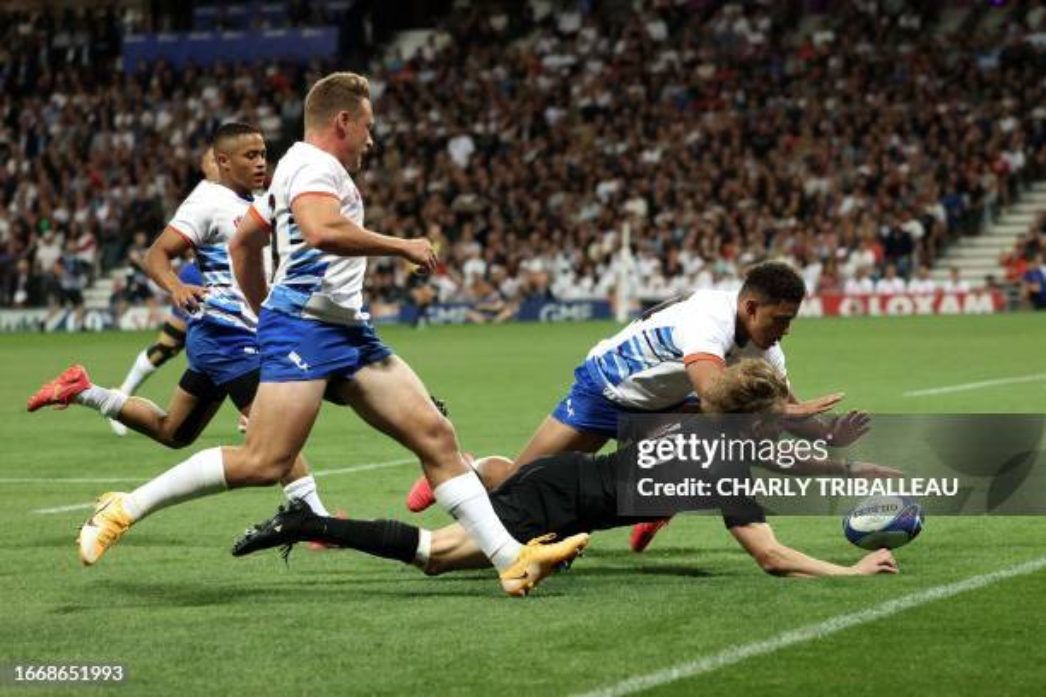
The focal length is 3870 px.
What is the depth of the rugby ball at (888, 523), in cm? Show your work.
Edge pixels: (842, 521), (924, 521)
True size ≈ 37.0 cm
Size in pixels = 924 − 842 = 82 px
Depth = focal length × true size ÷ size in pixels = 3870 × 37.0 ÷ 82 = 1746.2 cm
